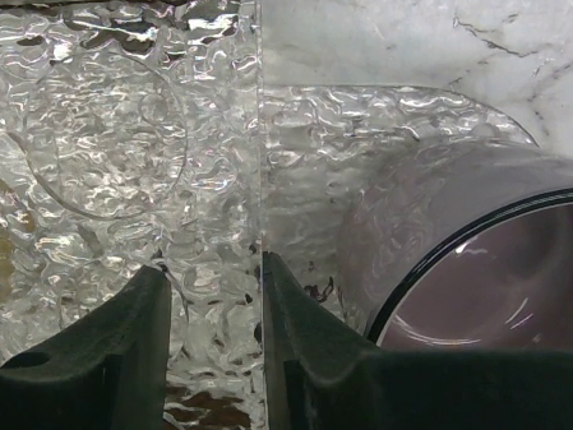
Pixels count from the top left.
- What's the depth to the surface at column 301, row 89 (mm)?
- Around 176 mm
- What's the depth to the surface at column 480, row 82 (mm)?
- Around 176 mm
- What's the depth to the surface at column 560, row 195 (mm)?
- Around 93 mm
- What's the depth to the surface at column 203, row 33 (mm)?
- Around 107 mm
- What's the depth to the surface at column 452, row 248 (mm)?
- Around 97 mm
